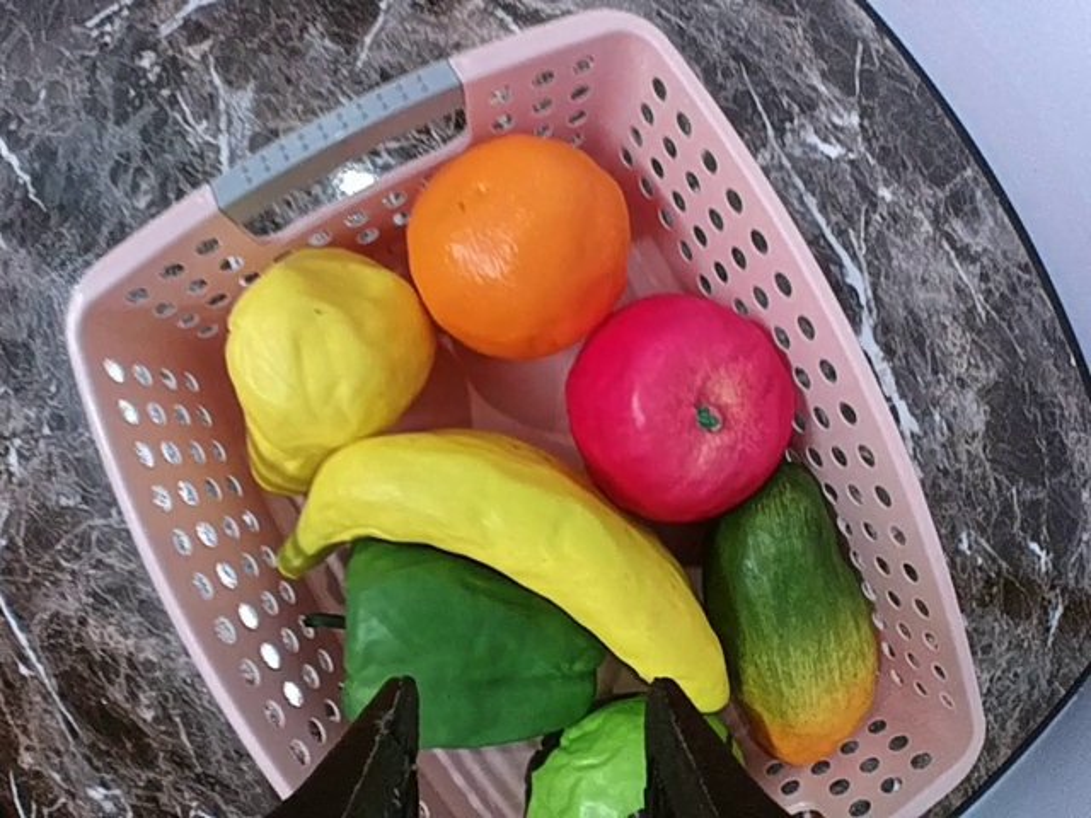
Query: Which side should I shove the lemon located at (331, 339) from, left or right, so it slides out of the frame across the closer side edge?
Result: right
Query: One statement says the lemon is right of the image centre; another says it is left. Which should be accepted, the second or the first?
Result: the second
